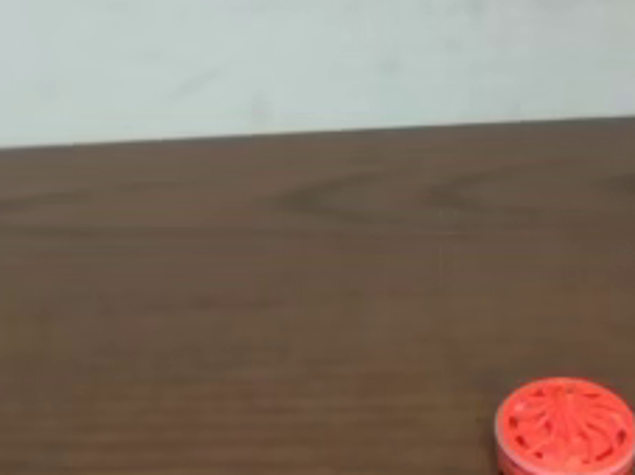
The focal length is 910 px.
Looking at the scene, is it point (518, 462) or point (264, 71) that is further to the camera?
point (264, 71)

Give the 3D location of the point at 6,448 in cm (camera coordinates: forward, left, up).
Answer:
(37.9, 12.2, -8.4)

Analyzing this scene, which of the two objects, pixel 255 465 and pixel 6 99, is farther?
pixel 6 99

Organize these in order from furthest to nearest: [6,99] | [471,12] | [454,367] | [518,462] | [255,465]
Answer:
[6,99] → [471,12] → [454,367] → [255,465] → [518,462]

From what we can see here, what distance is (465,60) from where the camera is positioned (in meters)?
0.596

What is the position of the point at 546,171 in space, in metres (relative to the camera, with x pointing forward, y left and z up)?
(0.546, -0.141, 0.040)

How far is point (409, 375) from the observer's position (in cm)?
39.2

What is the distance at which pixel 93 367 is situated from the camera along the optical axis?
420 mm

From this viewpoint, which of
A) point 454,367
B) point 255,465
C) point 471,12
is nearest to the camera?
point 255,465

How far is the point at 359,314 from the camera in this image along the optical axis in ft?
1.432

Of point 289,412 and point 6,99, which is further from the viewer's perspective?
point 6,99

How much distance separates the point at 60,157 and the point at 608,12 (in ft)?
1.215

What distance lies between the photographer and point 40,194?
1.901 feet

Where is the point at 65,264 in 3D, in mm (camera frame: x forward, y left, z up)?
(502, 131, -14)

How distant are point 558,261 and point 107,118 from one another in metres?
0.327

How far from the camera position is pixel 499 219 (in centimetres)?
50.3

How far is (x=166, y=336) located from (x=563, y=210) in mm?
227

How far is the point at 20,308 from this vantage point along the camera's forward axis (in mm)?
468

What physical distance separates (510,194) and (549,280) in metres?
0.096

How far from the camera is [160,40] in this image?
1.977 feet

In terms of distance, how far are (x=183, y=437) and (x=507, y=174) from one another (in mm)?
273

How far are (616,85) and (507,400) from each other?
337 mm

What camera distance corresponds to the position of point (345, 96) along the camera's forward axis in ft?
2.012
